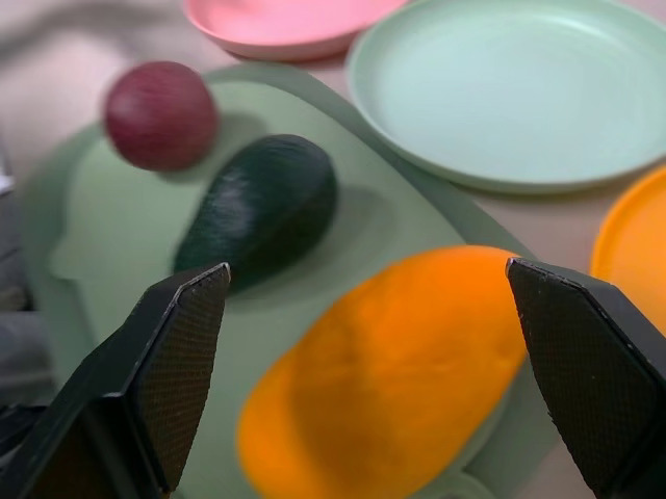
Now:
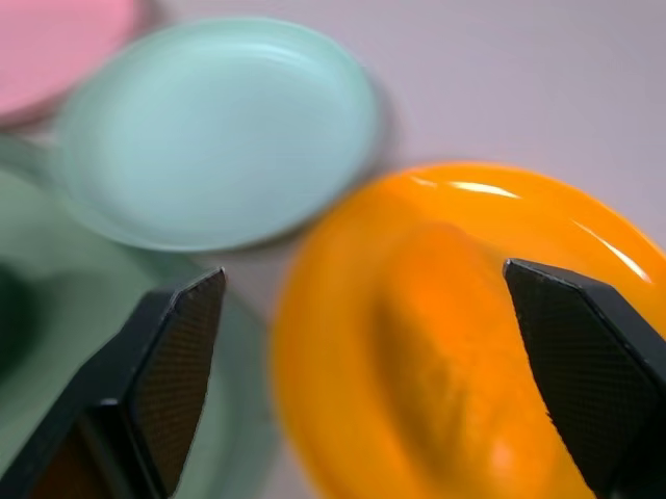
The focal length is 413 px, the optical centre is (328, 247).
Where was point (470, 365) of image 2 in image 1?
out of view
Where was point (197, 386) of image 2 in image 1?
on the gripper
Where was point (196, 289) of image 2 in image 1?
on the gripper
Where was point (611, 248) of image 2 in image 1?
out of view
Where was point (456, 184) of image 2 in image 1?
out of view
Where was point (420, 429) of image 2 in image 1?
out of view
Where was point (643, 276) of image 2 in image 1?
out of view
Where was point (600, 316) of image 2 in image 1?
on the gripper
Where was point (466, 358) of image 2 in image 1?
out of view
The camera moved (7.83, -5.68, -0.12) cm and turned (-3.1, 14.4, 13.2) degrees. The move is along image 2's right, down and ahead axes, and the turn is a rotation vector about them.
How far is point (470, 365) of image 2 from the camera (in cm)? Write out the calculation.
Match in image 1: out of view, so can't triangulate
Depth by eye ≈ 17.8 cm
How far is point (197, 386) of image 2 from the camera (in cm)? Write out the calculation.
Match in image 1: it moves with the camera, so can't triangulate
Depth by eye ≈ 8.0 cm
